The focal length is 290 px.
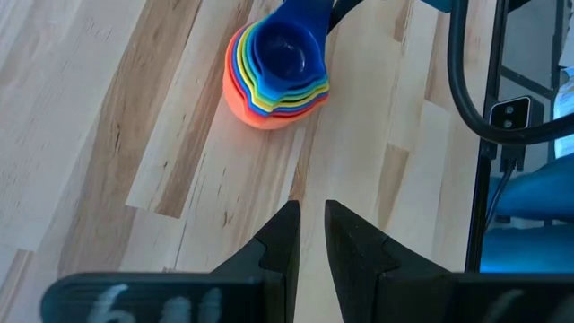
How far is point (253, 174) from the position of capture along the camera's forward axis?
0.269 meters

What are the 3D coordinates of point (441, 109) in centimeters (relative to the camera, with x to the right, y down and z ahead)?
(18.6, -6.6, 35.1)

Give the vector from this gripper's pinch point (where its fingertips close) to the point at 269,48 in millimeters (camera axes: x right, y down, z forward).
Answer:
(-24, -104, 103)

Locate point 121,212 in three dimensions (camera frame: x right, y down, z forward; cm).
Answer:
(-13.4, 3.9, 23.2)

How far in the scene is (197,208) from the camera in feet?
0.821

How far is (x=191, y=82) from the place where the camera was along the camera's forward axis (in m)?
0.262

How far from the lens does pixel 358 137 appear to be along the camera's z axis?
30.9 cm

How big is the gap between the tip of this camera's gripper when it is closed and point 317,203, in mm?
177

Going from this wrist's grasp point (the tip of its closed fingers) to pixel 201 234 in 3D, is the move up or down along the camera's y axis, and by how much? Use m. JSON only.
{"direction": "down", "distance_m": 0.041}

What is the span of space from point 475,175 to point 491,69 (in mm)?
151

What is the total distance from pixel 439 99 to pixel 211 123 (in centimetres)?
27.3

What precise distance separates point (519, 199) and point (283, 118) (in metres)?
0.317

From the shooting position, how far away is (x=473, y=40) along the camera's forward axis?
1.261 ft

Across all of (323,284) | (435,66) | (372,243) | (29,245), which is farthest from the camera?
(435,66)

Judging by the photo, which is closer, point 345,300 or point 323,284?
point 345,300

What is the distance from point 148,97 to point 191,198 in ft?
0.311

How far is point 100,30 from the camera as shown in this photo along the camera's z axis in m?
0.244

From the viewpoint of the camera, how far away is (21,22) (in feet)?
0.744

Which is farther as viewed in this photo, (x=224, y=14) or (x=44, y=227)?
(x=224, y=14)

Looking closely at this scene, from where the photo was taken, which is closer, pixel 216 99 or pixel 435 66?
pixel 216 99

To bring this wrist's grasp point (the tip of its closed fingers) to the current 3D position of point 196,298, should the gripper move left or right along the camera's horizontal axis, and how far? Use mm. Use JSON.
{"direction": "left", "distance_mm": 21}

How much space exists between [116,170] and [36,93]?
83 mm

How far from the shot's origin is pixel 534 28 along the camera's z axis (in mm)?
1757

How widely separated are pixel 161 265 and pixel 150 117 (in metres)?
0.124

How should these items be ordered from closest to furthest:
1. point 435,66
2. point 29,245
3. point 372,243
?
point 372,243, point 29,245, point 435,66

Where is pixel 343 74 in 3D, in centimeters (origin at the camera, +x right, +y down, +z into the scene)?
(5.9, -9.6, 31.4)

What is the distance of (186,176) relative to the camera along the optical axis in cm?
25.1
